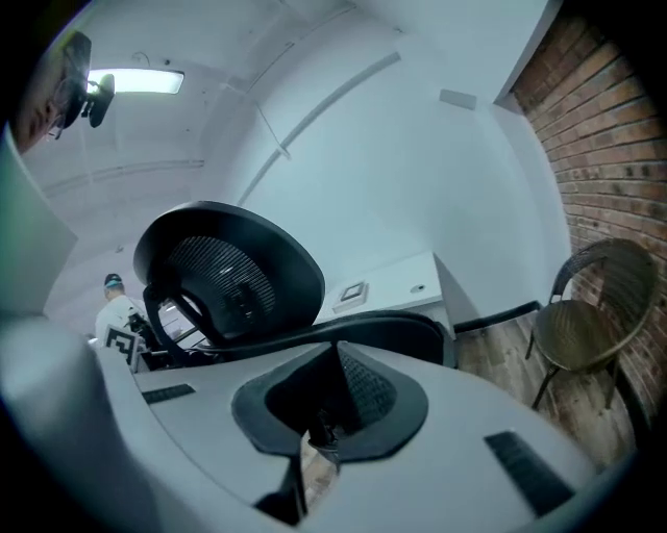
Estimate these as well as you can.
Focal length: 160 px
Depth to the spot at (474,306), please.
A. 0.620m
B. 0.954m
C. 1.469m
B.
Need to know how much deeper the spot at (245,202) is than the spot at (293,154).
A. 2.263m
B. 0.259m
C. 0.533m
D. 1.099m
C.
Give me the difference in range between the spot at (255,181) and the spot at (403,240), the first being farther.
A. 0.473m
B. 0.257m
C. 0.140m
A.
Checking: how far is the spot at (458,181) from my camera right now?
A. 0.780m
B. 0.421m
A.
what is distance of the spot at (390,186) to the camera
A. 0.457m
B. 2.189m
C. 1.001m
C.
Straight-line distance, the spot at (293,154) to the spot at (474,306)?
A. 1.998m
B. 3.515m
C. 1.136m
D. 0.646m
A.
